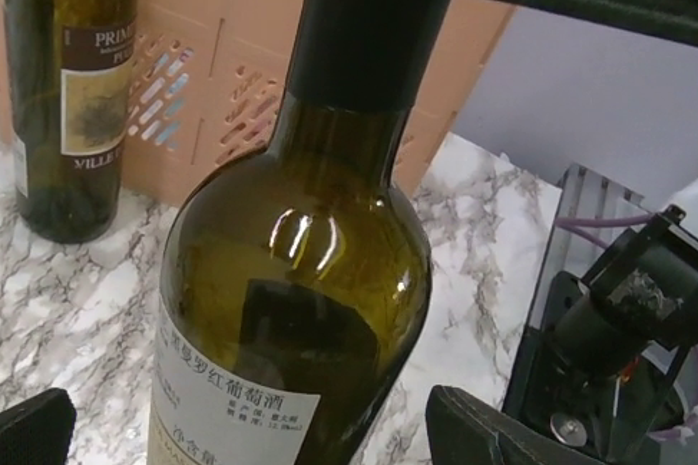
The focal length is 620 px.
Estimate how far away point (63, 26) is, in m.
0.333
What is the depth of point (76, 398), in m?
0.387
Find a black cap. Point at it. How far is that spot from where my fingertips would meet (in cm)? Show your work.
Where the fingertips would meet: at (247, 402), depth ≈ 14.9 cm
Black cap: at (371, 20), depth ≈ 11.0 cm
Ahead = object depth - fingertip depth = 11.0 - 14.9 = -3.9 cm
Right of the fingertips ≈ 2.4 cm
Down from the fingertips ≈ -7.3 cm
Straight-line distance = √(ahead² + right² + down²) = √((-3.9)² + 2.4² + (-7.3)²) = 8.6 cm
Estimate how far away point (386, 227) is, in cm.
14.2
